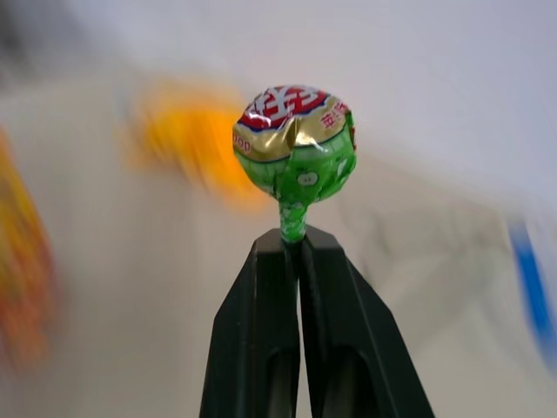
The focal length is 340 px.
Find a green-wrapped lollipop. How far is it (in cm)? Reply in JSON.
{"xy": [296, 146], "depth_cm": 7.4}
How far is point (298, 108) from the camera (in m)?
0.080
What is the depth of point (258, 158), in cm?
7.8
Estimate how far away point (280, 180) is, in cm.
7.6
